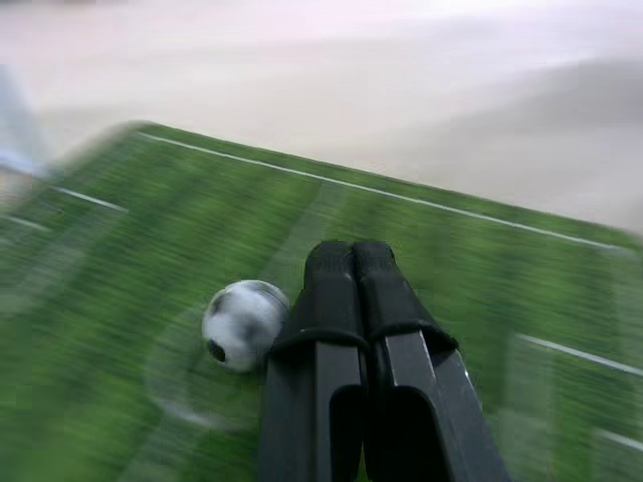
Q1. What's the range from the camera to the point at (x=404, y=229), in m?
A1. 0.147 metres

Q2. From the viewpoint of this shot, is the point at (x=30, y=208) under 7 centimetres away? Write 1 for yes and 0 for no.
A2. 0

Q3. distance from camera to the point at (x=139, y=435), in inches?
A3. 3.7 inches

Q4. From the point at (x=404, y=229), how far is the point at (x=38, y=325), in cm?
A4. 12.4 centimetres

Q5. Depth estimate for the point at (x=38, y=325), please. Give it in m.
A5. 0.120 metres

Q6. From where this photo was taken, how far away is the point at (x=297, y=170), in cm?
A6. 17.5 centimetres

